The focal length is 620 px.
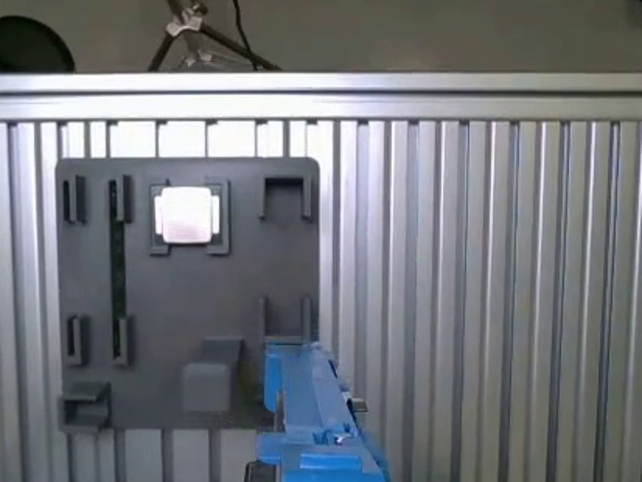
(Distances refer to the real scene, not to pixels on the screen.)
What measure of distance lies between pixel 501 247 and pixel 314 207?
157 mm

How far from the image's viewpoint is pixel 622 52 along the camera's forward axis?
4.503ft

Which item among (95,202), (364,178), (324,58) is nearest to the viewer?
(95,202)

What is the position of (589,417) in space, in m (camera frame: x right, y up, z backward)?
(0.222, -0.147, -0.521)

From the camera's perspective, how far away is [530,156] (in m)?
0.523

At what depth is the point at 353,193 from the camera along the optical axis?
0.507 m

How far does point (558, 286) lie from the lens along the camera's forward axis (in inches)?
20.58

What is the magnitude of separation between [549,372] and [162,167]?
0.356 metres

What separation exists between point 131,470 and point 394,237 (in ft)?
0.941

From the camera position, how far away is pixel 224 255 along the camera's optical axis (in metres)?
0.483

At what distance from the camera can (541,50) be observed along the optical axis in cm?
135.4

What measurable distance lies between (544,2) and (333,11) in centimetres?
44.0

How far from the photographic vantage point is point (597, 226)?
52.4 cm

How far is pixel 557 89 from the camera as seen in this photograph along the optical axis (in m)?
0.523

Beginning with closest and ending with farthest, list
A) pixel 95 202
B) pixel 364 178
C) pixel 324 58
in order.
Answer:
1. pixel 95 202
2. pixel 364 178
3. pixel 324 58

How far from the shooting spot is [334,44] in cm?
130.4

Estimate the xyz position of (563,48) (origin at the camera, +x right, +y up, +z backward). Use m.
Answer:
(0.498, 0.395, -1.359)

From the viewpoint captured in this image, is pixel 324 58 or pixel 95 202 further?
pixel 324 58

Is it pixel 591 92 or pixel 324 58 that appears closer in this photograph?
pixel 591 92

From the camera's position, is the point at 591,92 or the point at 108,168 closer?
the point at 108,168

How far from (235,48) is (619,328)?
757 millimetres

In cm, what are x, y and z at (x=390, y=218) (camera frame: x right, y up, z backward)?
(5.5, 1.7, -51.0)

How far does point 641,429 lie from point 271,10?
3.477 ft
